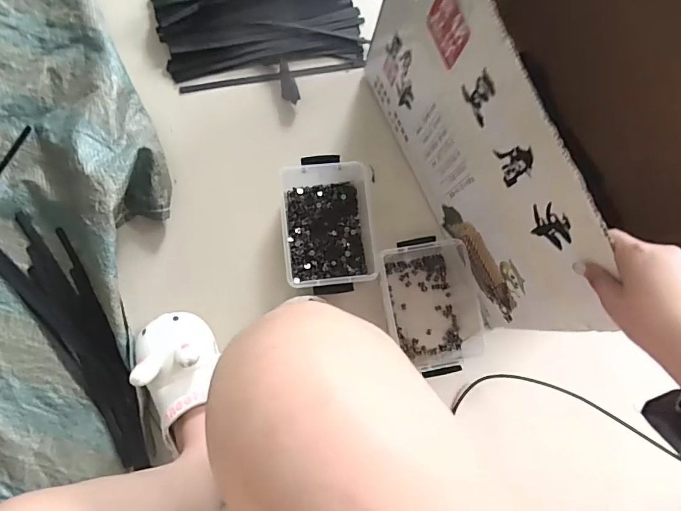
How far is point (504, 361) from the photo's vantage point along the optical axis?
643mm

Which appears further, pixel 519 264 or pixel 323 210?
pixel 323 210

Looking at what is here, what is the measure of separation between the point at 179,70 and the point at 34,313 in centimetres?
42.7

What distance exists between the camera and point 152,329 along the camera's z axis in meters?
0.586

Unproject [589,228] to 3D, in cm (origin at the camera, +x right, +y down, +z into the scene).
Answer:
(20.8, -2.2, 37.5)

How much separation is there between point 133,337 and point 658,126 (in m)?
0.778

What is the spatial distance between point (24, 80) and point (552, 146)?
75.0 centimetres

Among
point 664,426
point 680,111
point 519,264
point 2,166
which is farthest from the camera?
point 2,166

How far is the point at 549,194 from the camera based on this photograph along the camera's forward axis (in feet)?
1.357

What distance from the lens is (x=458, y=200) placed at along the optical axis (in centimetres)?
60.1

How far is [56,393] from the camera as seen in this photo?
0.611 meters

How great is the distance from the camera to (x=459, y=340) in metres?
0.671

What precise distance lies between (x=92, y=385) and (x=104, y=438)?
0.074 m

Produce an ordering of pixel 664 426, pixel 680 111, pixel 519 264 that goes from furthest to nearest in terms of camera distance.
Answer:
pixel 680 111 > pixel 519 264 > pixel 664 426

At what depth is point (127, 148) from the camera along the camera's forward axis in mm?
605

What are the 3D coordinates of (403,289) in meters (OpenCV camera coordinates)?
(0.096, 0.051, 0.677)

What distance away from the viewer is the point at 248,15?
685mm

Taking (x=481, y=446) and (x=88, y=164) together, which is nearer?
(x=88, y=164)

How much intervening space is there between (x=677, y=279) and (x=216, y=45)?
673 mm

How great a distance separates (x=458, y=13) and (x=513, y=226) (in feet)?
0.748

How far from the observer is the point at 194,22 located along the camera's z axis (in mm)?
671

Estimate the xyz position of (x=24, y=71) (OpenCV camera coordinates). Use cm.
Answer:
(-49.3, -28.7, 67.7)

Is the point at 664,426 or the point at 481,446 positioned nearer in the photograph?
the point at 664,426
